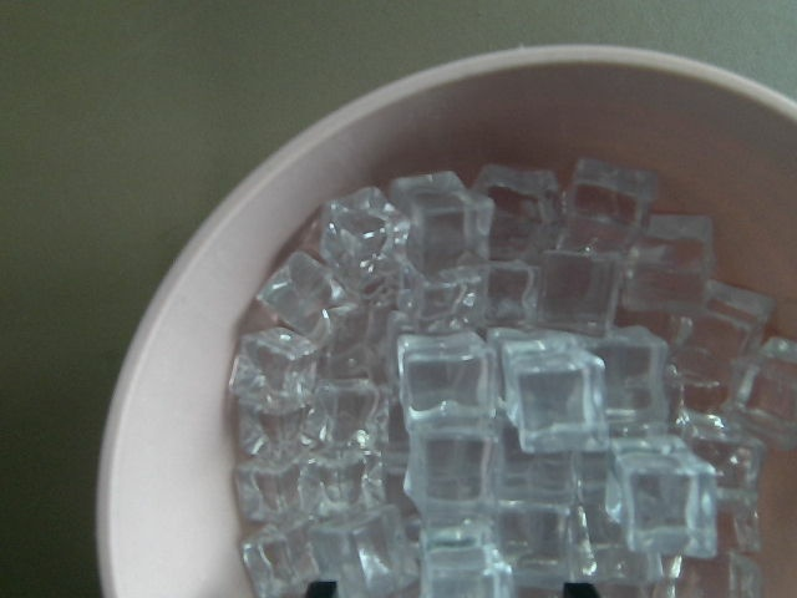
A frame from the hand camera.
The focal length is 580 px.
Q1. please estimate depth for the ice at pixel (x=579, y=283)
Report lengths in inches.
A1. I'd say 6.5 in.

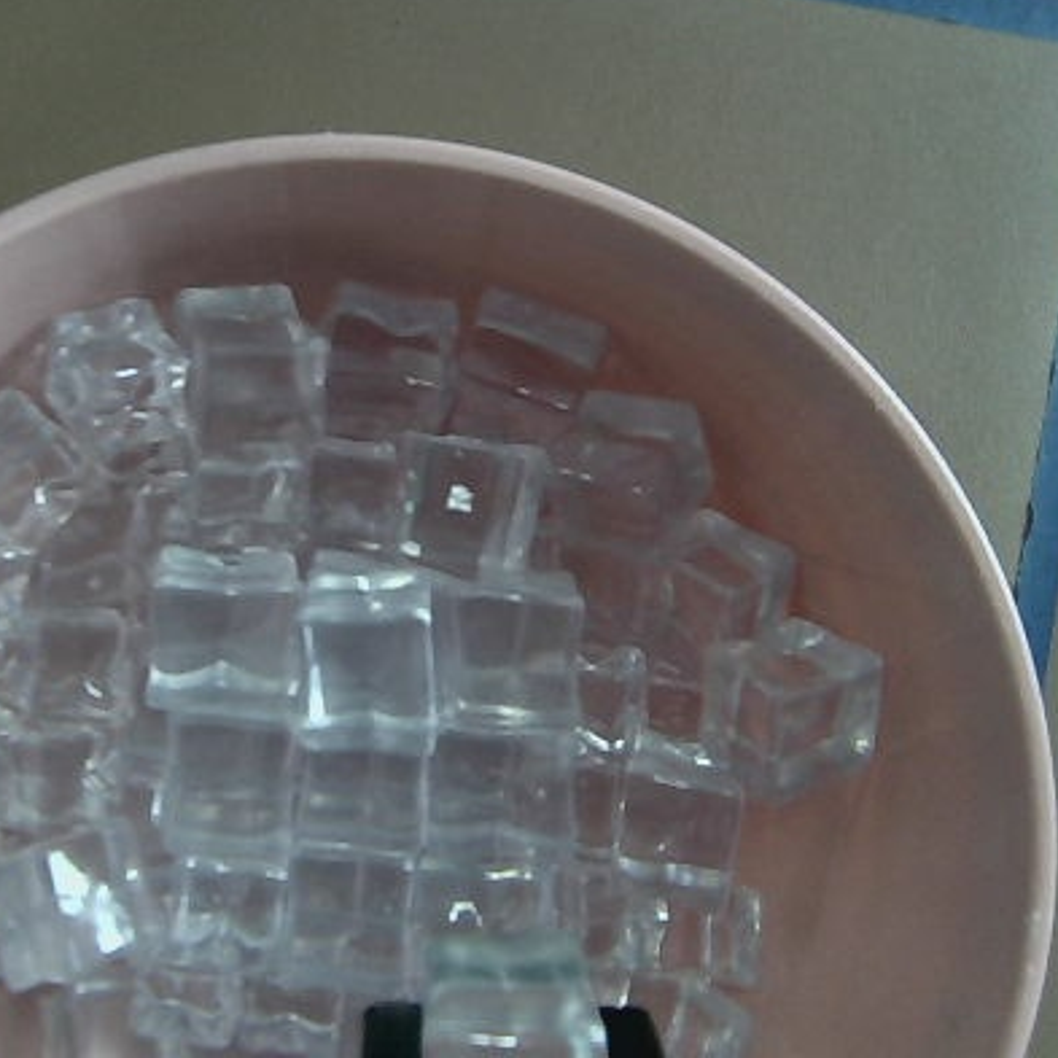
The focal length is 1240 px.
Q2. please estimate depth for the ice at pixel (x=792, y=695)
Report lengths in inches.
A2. I'd say 8.3 in.

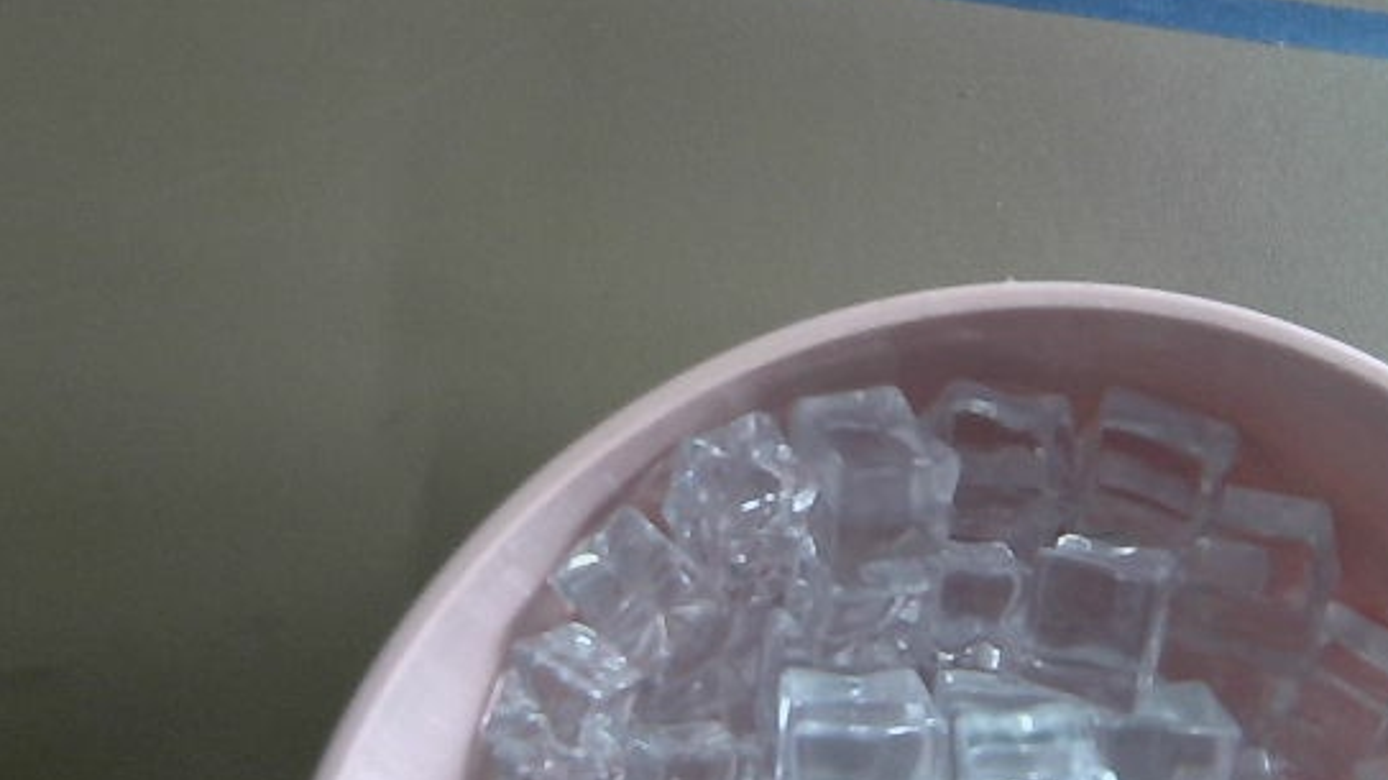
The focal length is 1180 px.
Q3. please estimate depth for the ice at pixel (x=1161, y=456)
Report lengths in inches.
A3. I'd say 8.0 in.

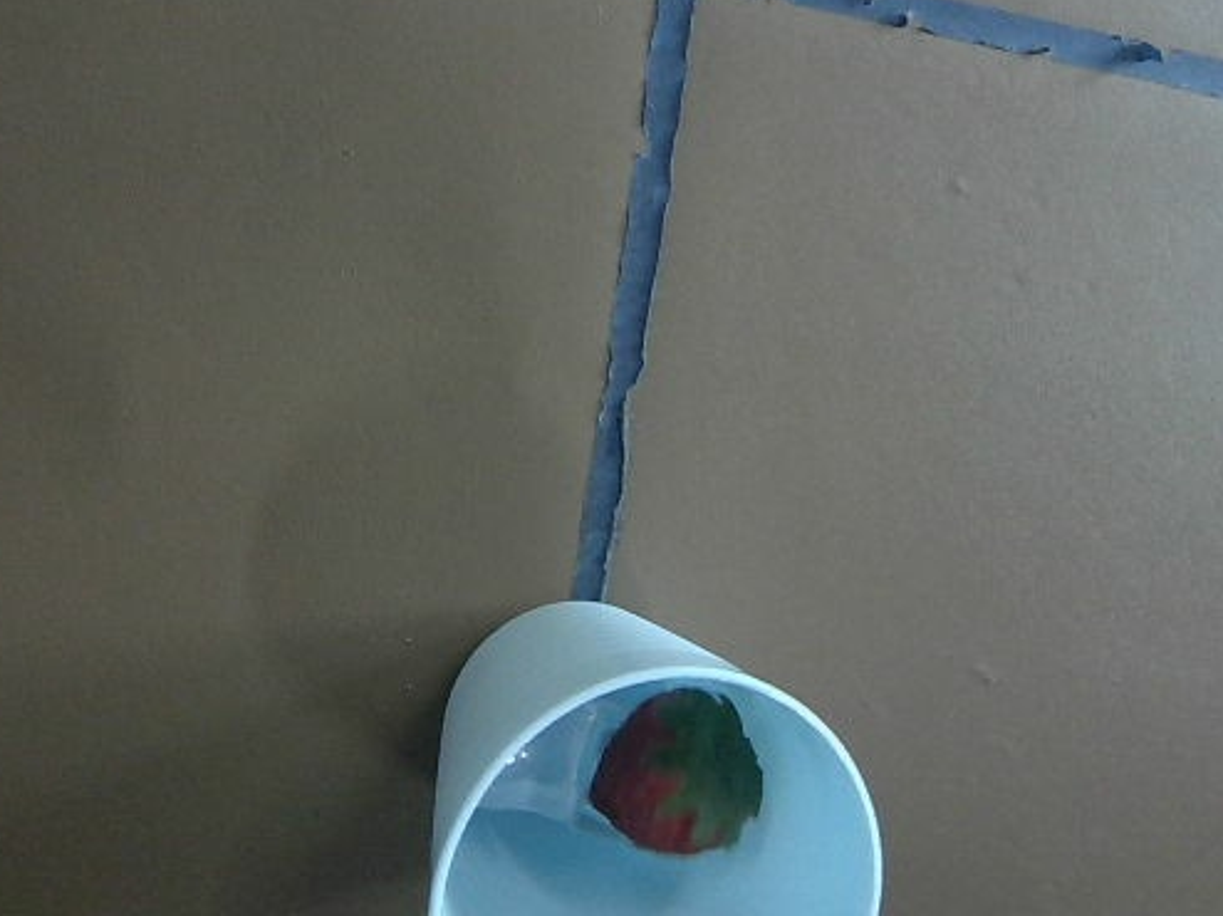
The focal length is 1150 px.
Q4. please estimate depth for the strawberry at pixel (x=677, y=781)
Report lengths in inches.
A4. I'd say 9.9 in.

